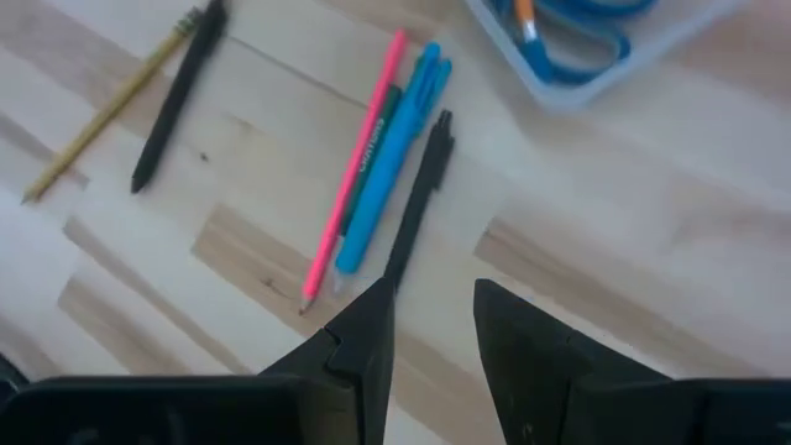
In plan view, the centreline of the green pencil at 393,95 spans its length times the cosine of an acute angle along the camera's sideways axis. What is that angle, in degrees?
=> 69 deg
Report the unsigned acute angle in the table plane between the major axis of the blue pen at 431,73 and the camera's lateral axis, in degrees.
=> 64 deg
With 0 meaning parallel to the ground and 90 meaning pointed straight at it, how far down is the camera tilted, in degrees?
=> 75 deg
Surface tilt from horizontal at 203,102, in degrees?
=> 0 deg
